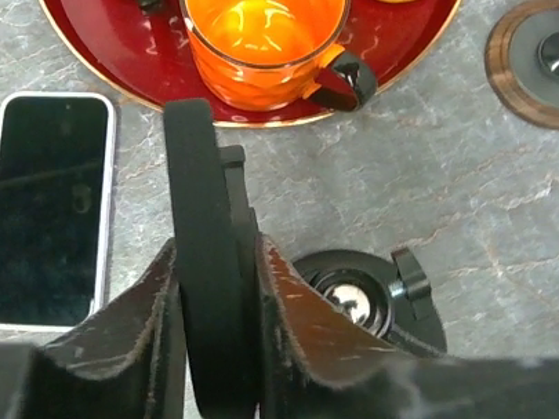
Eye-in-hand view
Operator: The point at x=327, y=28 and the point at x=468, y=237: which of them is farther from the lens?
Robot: point at x=468, y=237
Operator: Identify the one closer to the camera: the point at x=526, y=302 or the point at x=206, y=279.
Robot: point at x=206, y=279
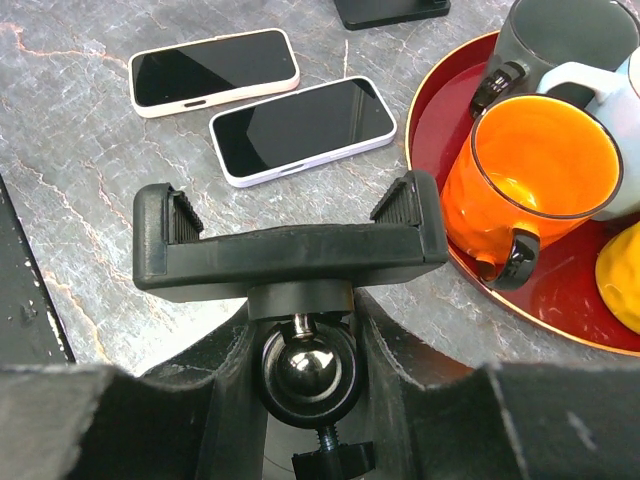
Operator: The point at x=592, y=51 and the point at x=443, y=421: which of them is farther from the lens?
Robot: point at x=592, y=51
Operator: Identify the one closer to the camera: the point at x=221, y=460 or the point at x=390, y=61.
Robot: point at x=221, y=460
